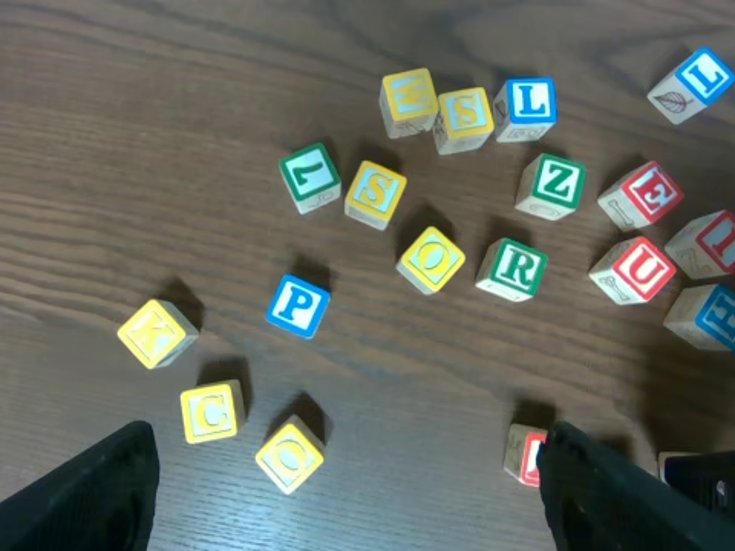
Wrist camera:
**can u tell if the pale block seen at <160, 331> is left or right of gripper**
Left.

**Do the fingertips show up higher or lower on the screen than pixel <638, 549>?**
Higher.

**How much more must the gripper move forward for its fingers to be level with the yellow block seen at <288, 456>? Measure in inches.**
5.5 inches.

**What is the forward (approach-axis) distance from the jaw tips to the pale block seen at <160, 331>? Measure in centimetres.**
17.7 centimetres.

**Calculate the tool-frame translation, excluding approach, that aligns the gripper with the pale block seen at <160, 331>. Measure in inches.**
Left by 4.3 inches, then down by 3.4 inches.

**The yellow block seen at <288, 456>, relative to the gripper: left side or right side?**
Left.

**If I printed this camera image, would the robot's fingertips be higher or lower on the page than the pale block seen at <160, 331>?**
Lower.

